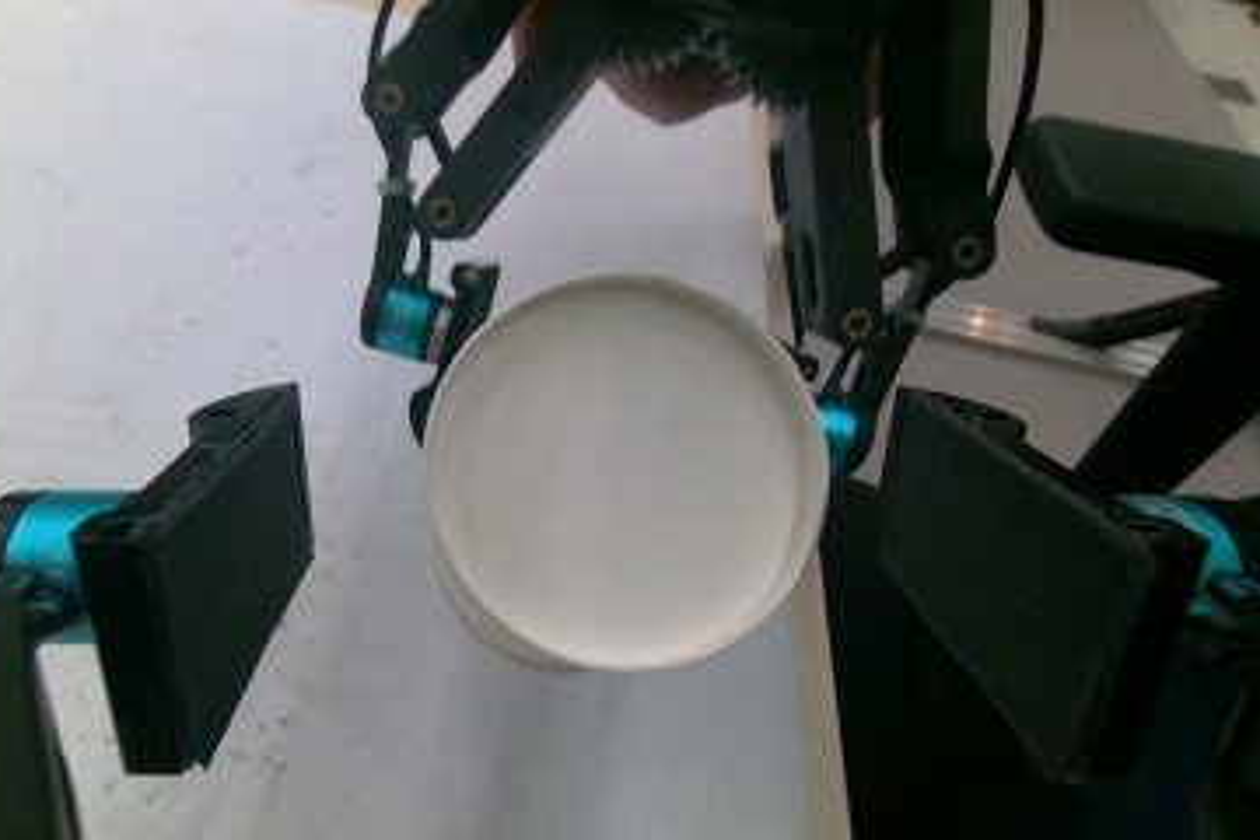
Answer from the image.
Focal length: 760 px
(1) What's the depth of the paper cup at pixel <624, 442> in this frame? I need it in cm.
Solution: 10.6 cm
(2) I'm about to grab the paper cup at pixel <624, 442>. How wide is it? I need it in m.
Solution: 0.055 m
